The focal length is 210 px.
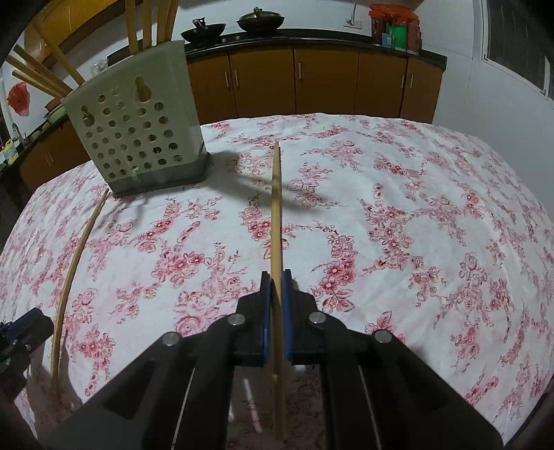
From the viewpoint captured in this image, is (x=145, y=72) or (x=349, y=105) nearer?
(x=145, y=72)

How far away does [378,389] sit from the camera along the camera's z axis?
0.157ft

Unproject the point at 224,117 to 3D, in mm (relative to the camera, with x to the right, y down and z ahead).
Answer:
(-328, -700, 1222)

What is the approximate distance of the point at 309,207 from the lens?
6.83 inches

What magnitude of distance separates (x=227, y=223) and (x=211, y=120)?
1.318m

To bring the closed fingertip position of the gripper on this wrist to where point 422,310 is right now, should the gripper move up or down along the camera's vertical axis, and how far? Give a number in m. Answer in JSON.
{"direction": "down", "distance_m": 0.019}

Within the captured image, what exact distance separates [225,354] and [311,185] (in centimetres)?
16.3

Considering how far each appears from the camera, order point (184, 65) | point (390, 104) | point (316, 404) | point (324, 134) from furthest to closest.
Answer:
1. point (390, 104)
2. point (324, 134)
3. point (184, 65)
4. point (316, 404)

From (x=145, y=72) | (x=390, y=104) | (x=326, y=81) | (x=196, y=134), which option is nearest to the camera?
(x=145, y=72)

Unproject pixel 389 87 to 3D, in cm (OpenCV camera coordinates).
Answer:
(78.1, -95.0, 107.4)

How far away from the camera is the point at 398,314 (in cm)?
10.9

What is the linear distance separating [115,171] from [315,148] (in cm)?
23.4

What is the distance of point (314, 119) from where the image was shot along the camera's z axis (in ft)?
0.970

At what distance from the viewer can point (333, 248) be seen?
0.145 meters

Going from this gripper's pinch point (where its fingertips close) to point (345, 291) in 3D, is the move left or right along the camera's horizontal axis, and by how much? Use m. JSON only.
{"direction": "right", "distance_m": 0.042}

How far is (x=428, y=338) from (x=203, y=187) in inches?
8.84

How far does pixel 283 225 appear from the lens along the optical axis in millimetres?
162

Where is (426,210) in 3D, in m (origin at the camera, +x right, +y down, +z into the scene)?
(0.142, -0.015, 0.164)

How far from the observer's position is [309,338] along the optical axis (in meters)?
0.072

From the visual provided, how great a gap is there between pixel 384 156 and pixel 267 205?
0.163 m

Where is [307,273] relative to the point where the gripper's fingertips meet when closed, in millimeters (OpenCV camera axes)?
(19, -6, 5)

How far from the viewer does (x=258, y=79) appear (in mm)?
1049

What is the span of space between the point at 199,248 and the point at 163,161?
0.103 metres

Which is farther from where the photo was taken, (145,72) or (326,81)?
(326,81)

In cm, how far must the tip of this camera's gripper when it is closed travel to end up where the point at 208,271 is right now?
4.8

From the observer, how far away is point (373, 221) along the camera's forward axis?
0.159 metres
